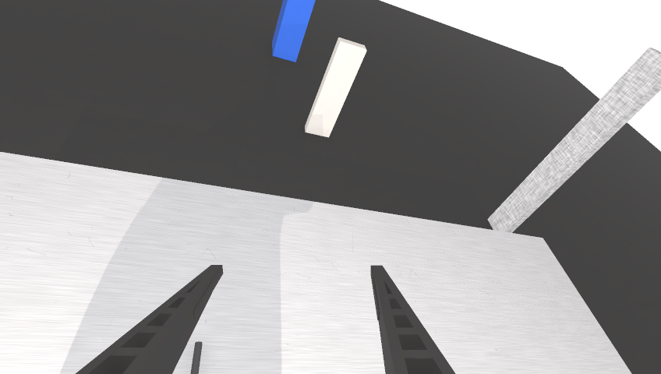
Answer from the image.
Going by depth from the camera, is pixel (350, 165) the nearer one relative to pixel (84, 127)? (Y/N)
N
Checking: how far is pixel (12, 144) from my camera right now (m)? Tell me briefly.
Around 1.27 metres.
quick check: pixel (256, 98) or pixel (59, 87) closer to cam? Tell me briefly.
Pixel (59, 87).
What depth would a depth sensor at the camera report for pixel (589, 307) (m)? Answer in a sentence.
The camera is 1.74 metres from pixel (589, 307).
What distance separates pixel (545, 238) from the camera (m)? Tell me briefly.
Roughly 2.02 metres from the viewpoint.
